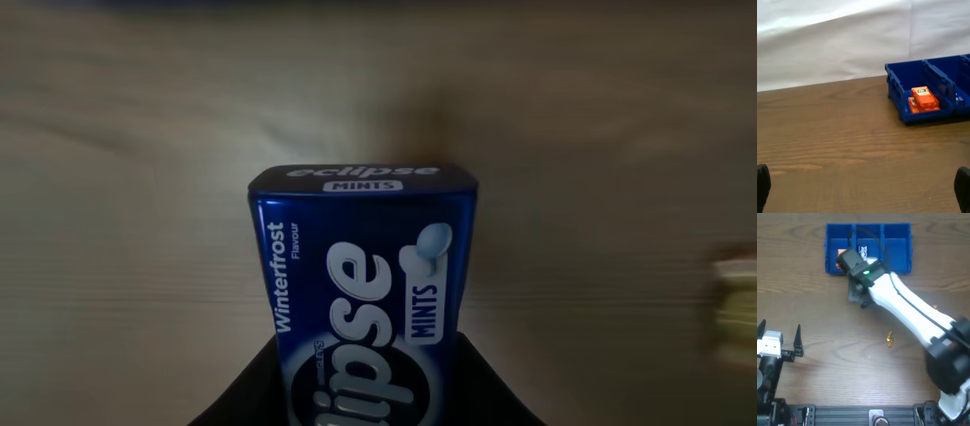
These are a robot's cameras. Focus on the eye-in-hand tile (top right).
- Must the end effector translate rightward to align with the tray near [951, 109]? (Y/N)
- Y
